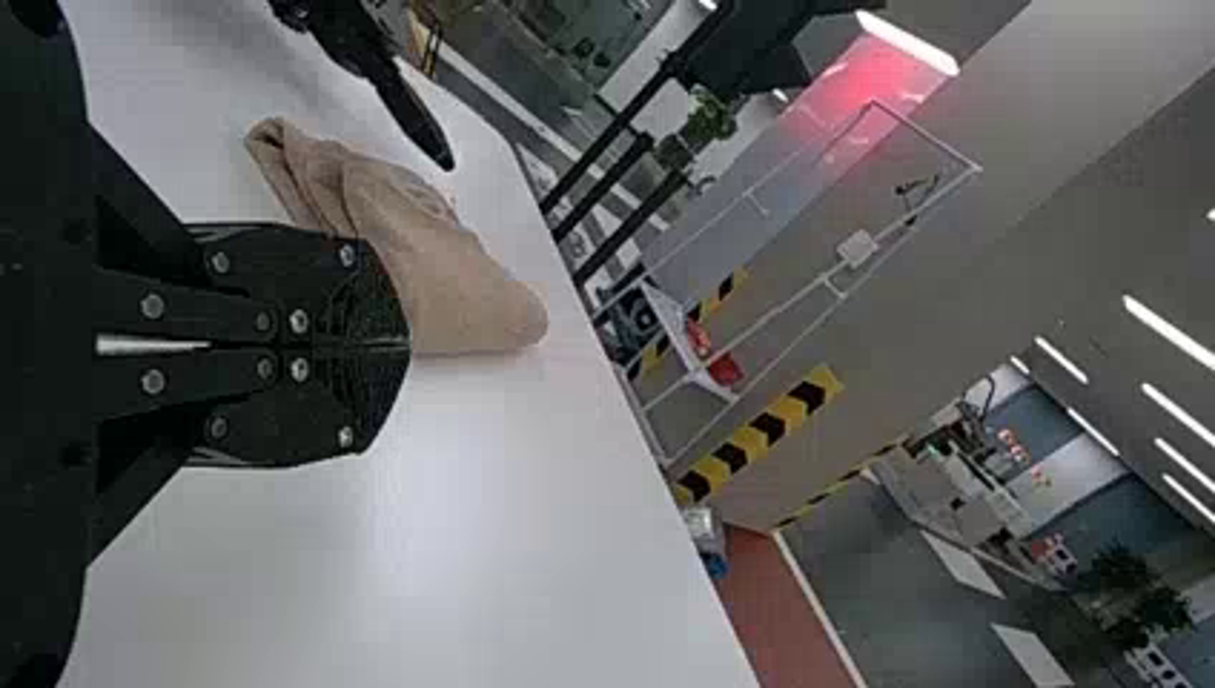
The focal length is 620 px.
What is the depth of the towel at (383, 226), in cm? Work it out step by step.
True size ≈ 23.7 cm
Edges: (278, 119), (504, 351)
Apparent size = √((504 - 278)² + (351 - 119)²) = 324 px
Depth = focal length · true size / apparent size = 620 · 23.7 / 324 = 45.4 cm
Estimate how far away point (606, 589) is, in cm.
42.0
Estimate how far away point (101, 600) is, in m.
0.213
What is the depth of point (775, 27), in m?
2.169
